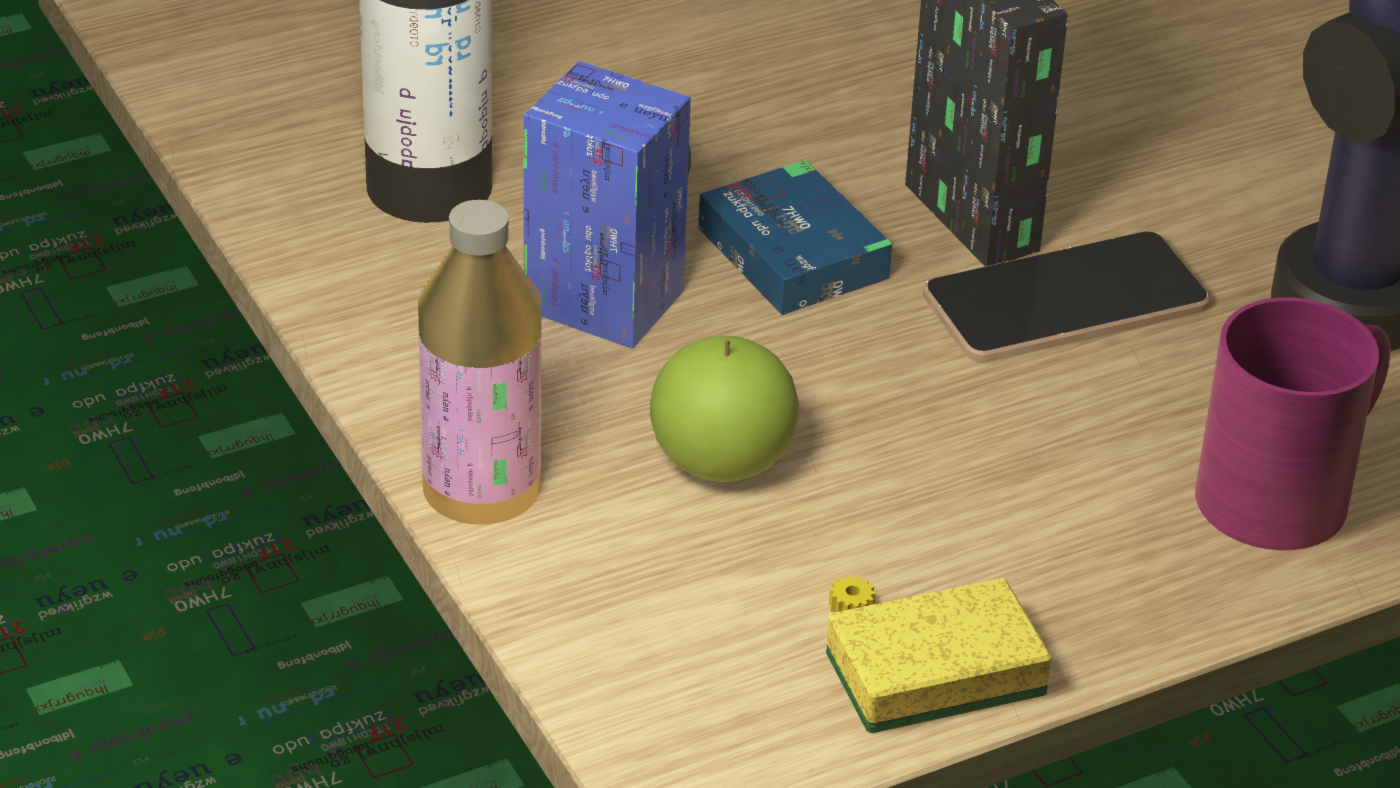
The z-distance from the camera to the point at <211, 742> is two hundred seventy-two centimetres.
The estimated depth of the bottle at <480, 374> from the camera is one hundred seventy-five centimetres.
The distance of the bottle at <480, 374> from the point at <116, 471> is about one hundred twenty-eight centimetres.
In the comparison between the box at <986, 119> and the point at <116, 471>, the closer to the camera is the box at <986, 119>.
